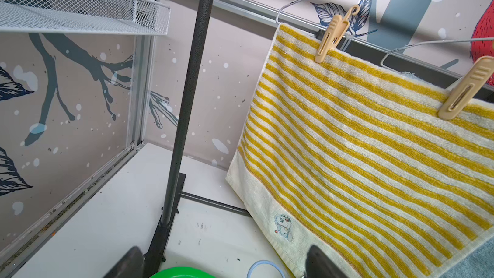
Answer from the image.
Say whether the clothespin at pixel (460,102) is less than 0.5 m from the pincer tips. (Y/N) Y
Is the gripper more to the left than the striped towel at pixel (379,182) is? (Y/N) Y
How much farther forward along the gripper's pointing direction is the striped towel than the fingertips? Reply in plain English. 0.148 m along the approach axis.
